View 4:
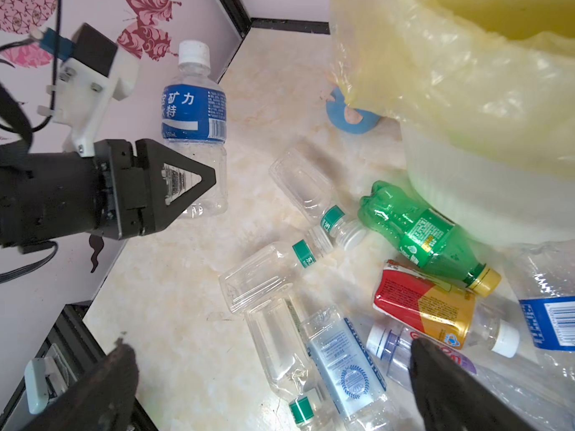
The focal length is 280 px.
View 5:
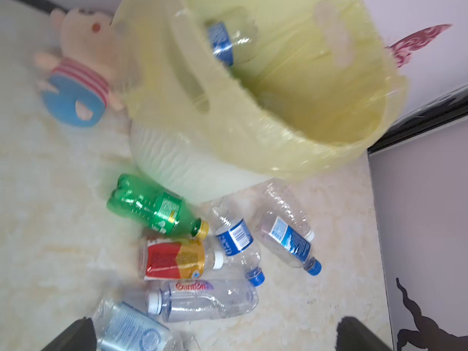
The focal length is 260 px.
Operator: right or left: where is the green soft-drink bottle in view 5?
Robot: left
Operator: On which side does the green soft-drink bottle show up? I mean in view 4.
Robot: right
